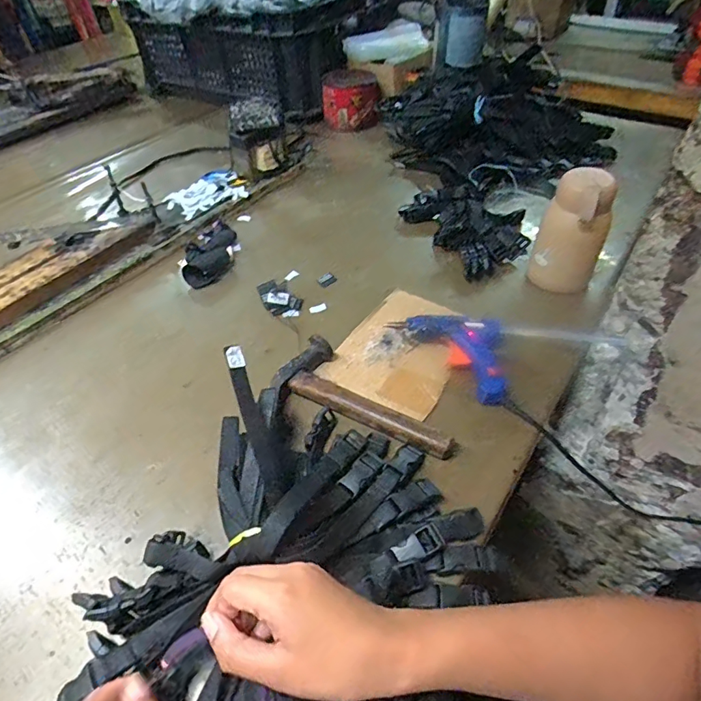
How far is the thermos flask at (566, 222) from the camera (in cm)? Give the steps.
Opposite edges: (596, 167), (551, 292)
Real size ≈ 15.7 cm
Size in the image = sqrt((596 - 551)^2 + (292 - 167)^2) = 133 px
Focal length ≈ 470 px
Distance from the camera = focal length * real size / size in the image = 470 * 15.7 / 133 = 55.5 cm
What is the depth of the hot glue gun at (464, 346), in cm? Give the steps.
Opposite edges: (402, 321), (502, 404)
Real size ≈ 14.3 cm
Size in the image = sqrt((502 - 402)^2 + (404 - 321)^2) = 130 px
Distance from the camera = focal length * real size / size in the image = 470 * 14.3 / 130 = 51.7 cm
